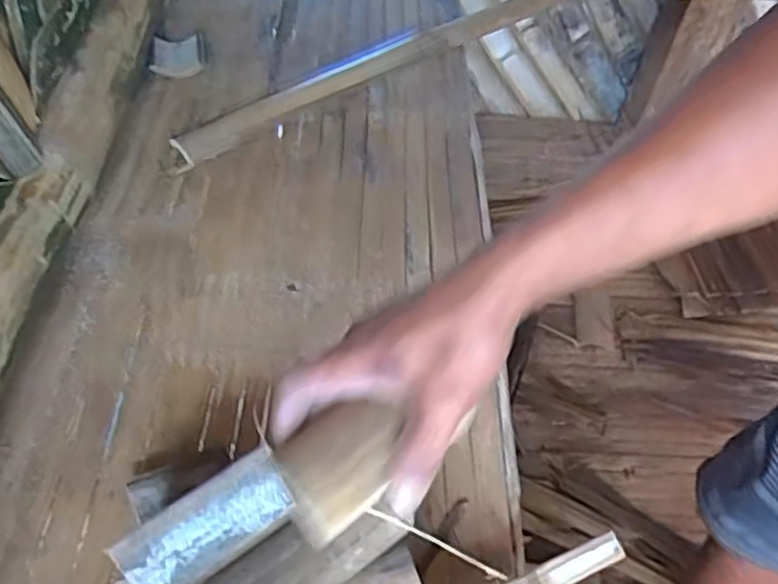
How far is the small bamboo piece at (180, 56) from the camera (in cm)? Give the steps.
Opposite edges: (150, 57), (205, 57)
Real span ≈ 7.2 cm
Apparent span = 205 − 150 = 55 px
Focal length ≈ 710 px
Distance = focal length × real span ÷ apparent span = 710 × 7.2 ÷ 55 = 92.9 cm
